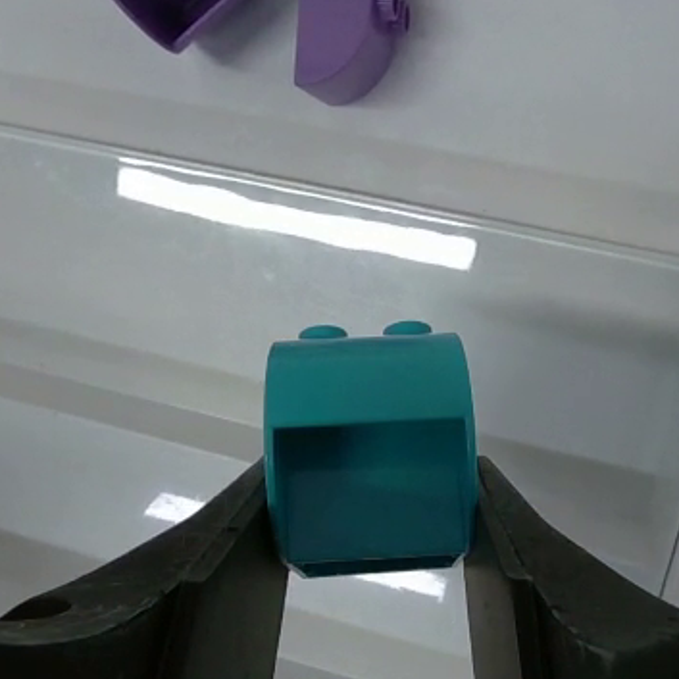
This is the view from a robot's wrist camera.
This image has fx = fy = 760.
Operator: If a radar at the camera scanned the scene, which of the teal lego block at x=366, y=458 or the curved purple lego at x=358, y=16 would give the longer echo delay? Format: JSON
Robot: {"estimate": "the curved purple lego"}
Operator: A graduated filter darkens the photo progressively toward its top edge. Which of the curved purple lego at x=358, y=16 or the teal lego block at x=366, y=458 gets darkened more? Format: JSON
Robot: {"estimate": "the curved purple lego"}
